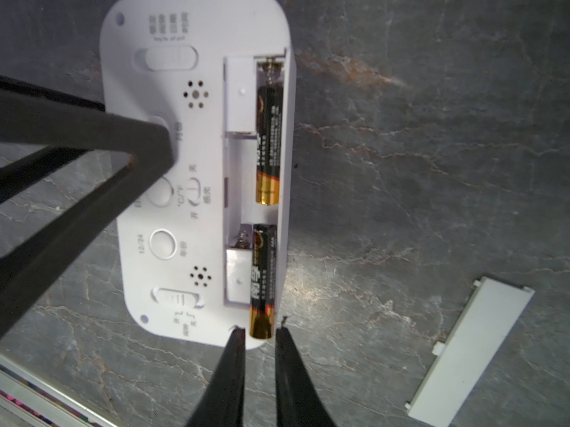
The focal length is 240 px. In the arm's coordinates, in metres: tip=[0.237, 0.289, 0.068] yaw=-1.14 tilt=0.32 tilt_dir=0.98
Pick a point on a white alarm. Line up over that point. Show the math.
White alarm: at (206, 229)
Spot straight below the gripper: (259, 340)
Gap right in the picture: about -0.025 m
Gap up in the picture: about 0.040 m
Picture right, in the arm's axes = (cos(yaw), sin(yaw)) = (cos(-1.14), sin(-1.14)) = (0.418, -0.909)
Picture up, in the arm's axes = (-sin(yaw), cos(yaw)) = (0.909, 0.418)
Move = gap right * picture right + gap up * picture up = -0.025 * (0.418, -0.909) + 0.040 * (0.909, 0.418) = (0.026, 0.039) m
New position = tip + move = (0.237, 0.289) + (0.026, 0.039) = (0.263, 0.328) m
Distance to move = sqrt(0.026^2 + 0.039^2) = 0.047 m
Lined up to begin with (within 0.02 m)? 0.047 >= 0.02, so no
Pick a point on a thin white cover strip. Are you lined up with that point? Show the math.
Thin white cover strip: at (469, 351)
Spot straight below the gripper: (259, 340)
Gap right in the picture: about 0.113 m
Gap up in the picture: about -0.033 m
Picture right, in the arm's axes = (cos(yaw), sin(yaw)) = (cos(-1.14), sin(-1.14)) = (0.418, -0.909)
Picture up, in the arm's axes = (-sin(yaw), cos(yaw)) = (0.909, 0.418)
Move = gap right * picture right + gap up * picture up = 0.113 * (0.418, -0.909) + (-0.033) * (0.909, 0.418) = (0.017, -0.117) m
New position = tip + move = (0.237, 0.289) + (0.017, -0.117) = (0.254, 0.172) m
Distance to move = sqrt(0.017^2 + (-0.117)^2) = 0.118 m
Lined up (within 0.02 m)? 0.118 >= 0.02, so no
